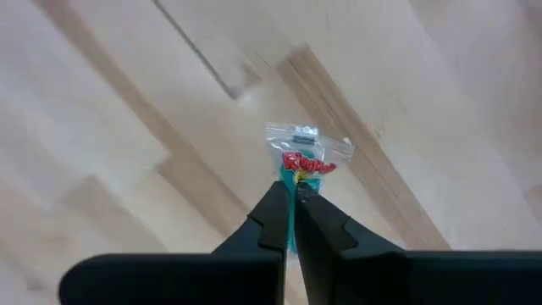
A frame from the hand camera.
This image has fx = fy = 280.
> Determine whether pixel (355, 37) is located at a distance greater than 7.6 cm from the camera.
Yes
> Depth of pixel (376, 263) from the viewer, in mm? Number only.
46
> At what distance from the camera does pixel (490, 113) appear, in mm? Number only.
129
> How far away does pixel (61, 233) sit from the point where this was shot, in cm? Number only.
16.3
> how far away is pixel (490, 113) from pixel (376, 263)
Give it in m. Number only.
0.126
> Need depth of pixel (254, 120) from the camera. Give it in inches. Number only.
5.4
